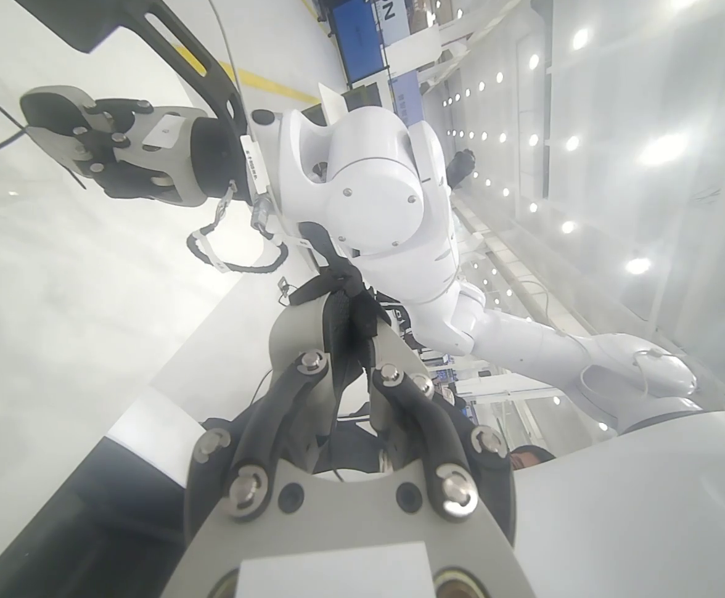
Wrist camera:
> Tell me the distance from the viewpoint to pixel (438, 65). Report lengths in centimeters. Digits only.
581.7
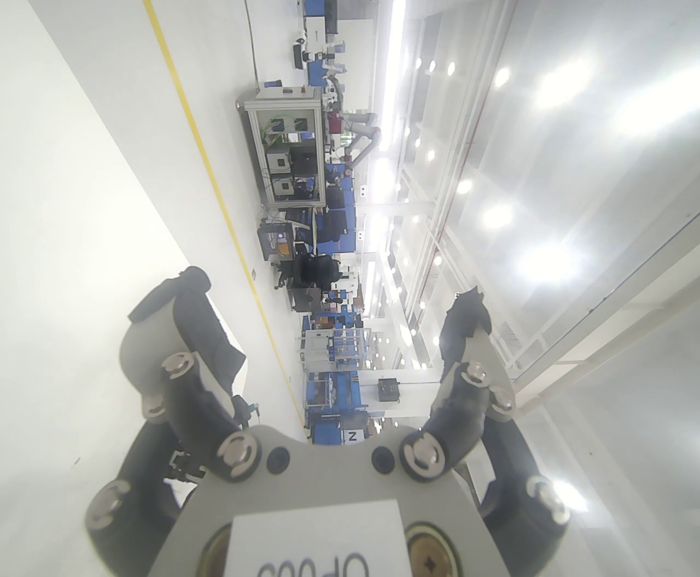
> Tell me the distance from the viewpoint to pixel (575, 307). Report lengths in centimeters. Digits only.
304.8
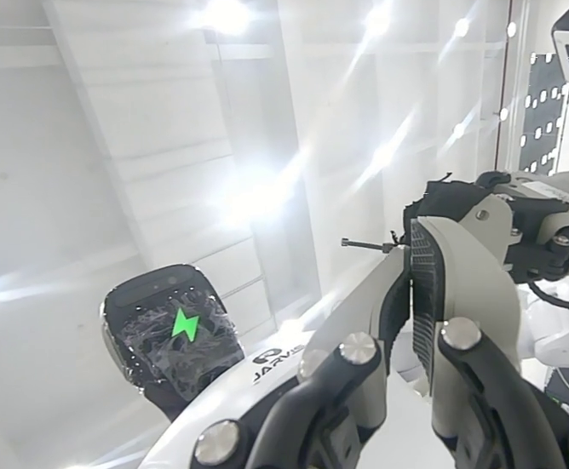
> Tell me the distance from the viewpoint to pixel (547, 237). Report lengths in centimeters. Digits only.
16.1
